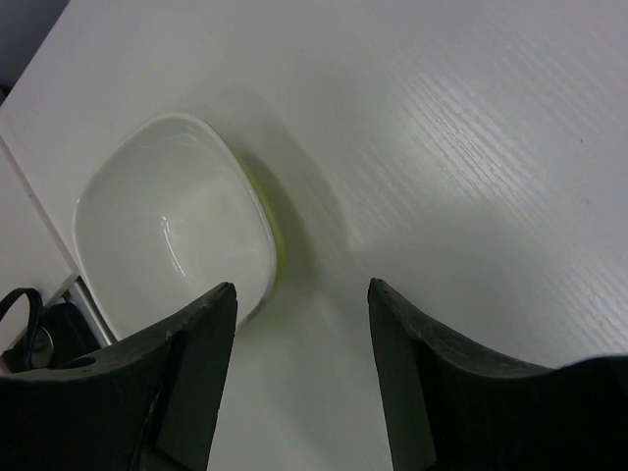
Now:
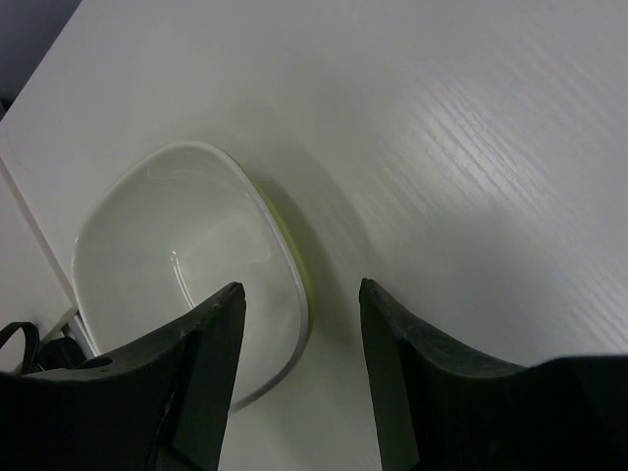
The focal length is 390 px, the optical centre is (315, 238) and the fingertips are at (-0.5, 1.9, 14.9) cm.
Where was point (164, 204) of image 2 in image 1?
[154, 173]
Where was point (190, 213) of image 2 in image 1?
[179, 182]
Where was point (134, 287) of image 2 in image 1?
[128, 248]
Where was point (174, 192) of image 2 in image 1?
[163, 162]
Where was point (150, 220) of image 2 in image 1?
[142, 187]
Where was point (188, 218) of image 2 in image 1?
[177, 187]
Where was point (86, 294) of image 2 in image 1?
[86, 256]
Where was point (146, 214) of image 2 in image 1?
[138, 182]
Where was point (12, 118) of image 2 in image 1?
[12, 102]
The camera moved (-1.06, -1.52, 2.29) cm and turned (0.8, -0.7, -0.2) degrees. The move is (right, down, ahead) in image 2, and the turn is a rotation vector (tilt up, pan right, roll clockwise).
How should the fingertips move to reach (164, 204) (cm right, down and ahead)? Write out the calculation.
Same point in image 1: (154, 173)
Lens distortion: small
With the camera's turn undone = (154, 173) rotated by (-0.8, 0.7, 0.2) degrees = (160, 178)
Shift in y = 178 - 204 = -26 px
Pixels from centre = 178 - 238 = -60 px
Depth = (focal length · move down - pixels from centre · move ahead) / shift = (390 · (-1.52) - (-60) · 2.29) / (-26) = (-592.8 - (-137.4)) / (-26) = -455.4 / (-26) = 17.5 cm
Right of the camera = (x - centre x) · depth / focal length = (164 - 315) · 17.5 / 390 = -6.8 cm
Down from the camera = (y - centre y) · depth / focal length = (204 - 238) · 17.5 / 390 = -1.5 cm
From the fingertips = (right, down, depth) - fingertips = (-6.8, -1.5, 17.5) - (-0.5, 1.9, 14.9) = (-6.3, -3.4, 2.6) cm
Between the fingers? no
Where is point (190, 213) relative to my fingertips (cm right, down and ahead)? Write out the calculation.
Same point in image 1: (179, 182)
Lens distortion: small
With the camera's turn undone = (179, 182) rotated by (-0.8, 0.7, 0.2) degrees = (185, 187)
Shift in y = 187 - 213 = -26 px
Pixels from centre = 187 - 238 = -51 px
Depth = (focal length · move down - pixels from centre · move ahead) / shift = (390 · (-1.52) - (-51) · 2.29) / (-26) = (-592.8 - (-116.79)) / (-26) = -476.01 / (-26) = 18.3 cm
Right of the camera = (x - centre x) · depth / focal length = (190 - 315) · 18.3 / 390 = -5.9 cm
Down from the camera = (y - centre y) · depth / focal length = (213 - 238) · 18.3 / 390 = -1.2 cm
From the fingertips = (right, down, depth) - fingertips = (-5.9, -1.2, 18.3) - (-0.5, 1.9, 14.9) = (-5.4, -3.1, 3.4) cm
Between the fingers? no
